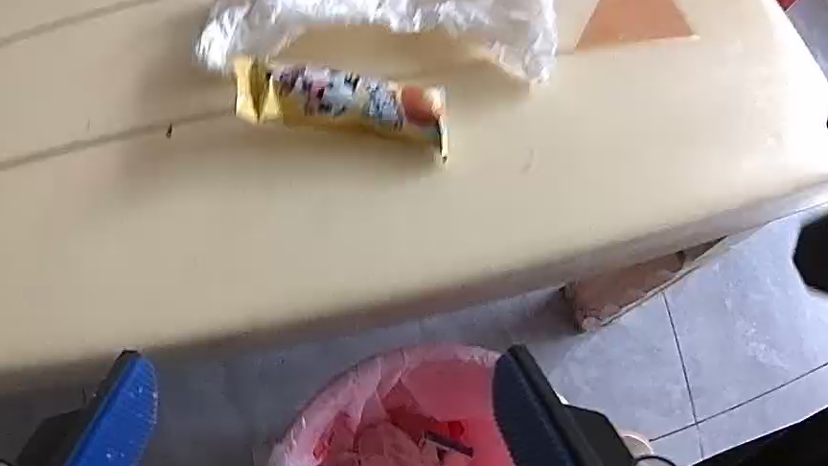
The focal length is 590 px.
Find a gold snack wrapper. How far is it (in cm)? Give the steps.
Location: (288, 94)
Opposite edges: (236, 82), (446, 125)
Apparent span = √((446 − 236)² + (125 − 82)²) = 214 px
Real span ≈ 10.4 cm
Depth = focal length × real span / apparent span = 590 × 10.4 / 214 = 28.7 cm
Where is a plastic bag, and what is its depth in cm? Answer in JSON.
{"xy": [262, 3], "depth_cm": 31.2}
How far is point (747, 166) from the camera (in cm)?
29.2
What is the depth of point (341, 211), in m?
0.288
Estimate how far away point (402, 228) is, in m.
0.284
